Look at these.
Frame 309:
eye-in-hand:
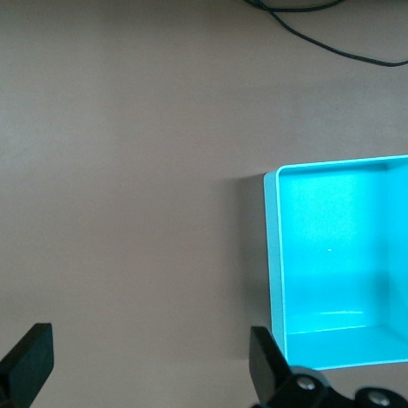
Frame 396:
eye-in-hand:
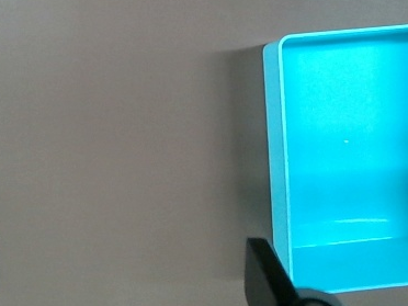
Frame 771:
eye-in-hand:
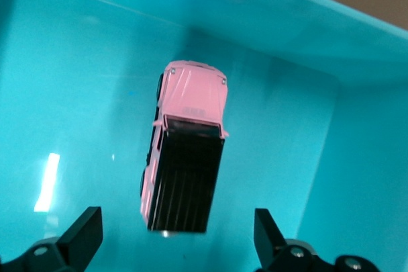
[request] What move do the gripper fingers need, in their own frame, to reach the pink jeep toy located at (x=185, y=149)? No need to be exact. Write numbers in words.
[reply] Zero centimetres right, four centimetres up, one centimetre forward.
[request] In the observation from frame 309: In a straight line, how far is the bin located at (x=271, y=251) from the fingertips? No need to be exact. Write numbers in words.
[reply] Forty-three centimetres.
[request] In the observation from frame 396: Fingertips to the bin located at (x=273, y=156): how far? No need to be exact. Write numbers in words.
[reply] Forty-four centimetres.
